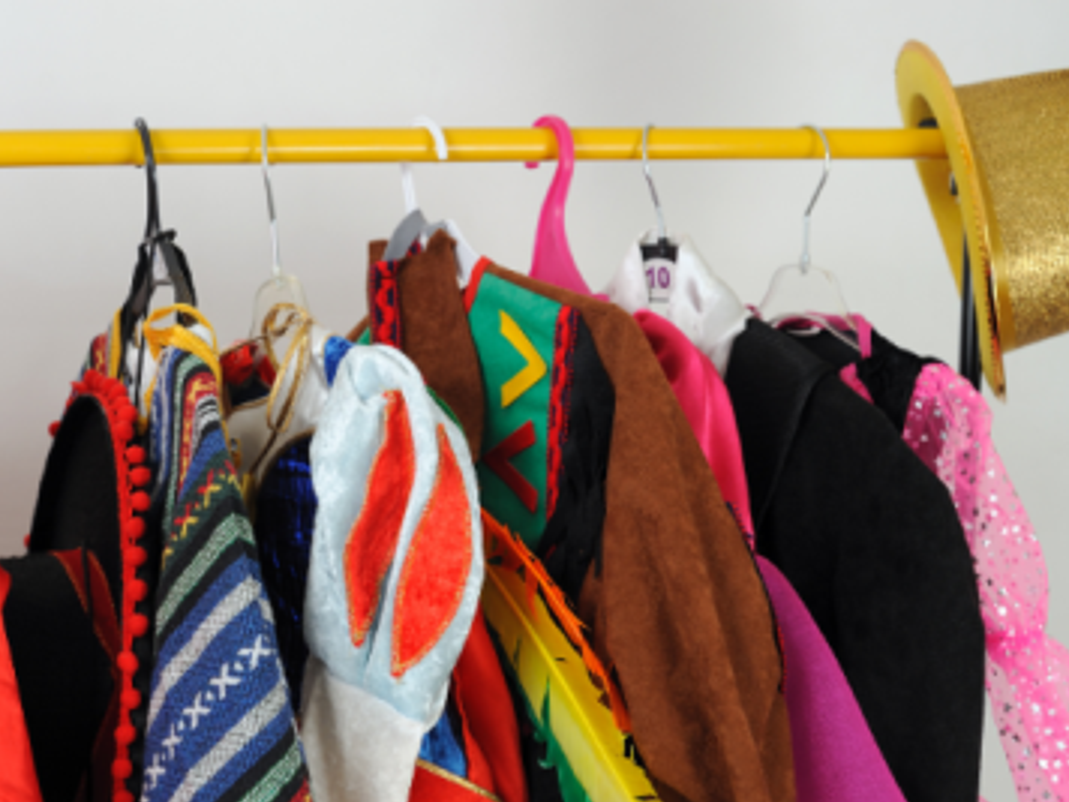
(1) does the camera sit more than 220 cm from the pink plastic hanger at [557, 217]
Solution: no
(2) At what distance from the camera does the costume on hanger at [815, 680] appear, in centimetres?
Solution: approx. 114.8 cm
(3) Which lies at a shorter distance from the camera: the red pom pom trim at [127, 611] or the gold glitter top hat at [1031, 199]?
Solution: the red pom pom trim
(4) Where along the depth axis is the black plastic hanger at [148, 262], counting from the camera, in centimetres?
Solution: approx. 124.5 cm
